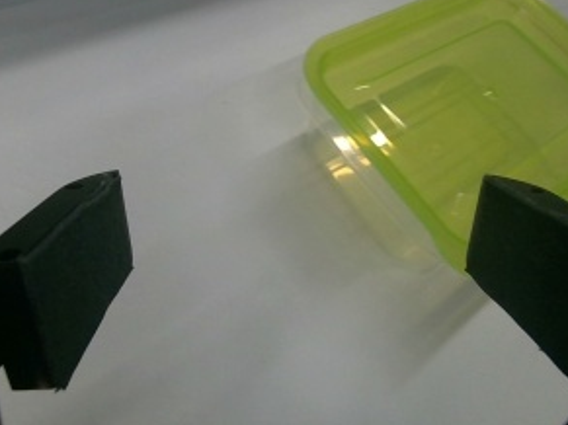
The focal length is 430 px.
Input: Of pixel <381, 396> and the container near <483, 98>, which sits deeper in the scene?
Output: Probably the container near <483, 98>.
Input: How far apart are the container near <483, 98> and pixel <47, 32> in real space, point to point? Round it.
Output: Somewhere around 0.23 meters.
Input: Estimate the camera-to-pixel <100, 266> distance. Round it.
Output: Pixel <100, 266> sits about 0.09 meters away.
